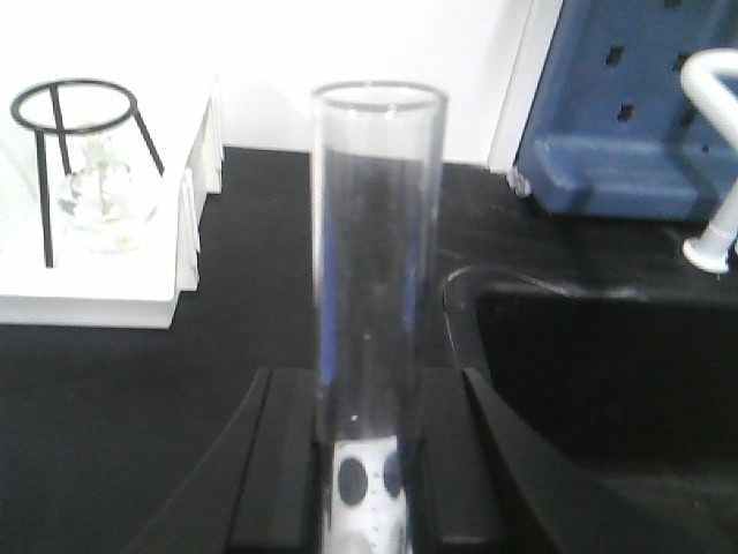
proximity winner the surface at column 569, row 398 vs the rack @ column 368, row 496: rack @ column 368, row 496
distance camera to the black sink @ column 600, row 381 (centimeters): 55.6
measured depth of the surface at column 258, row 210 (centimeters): 51.7
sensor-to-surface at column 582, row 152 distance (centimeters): 57.0
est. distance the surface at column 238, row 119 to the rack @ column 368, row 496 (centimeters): 56.8
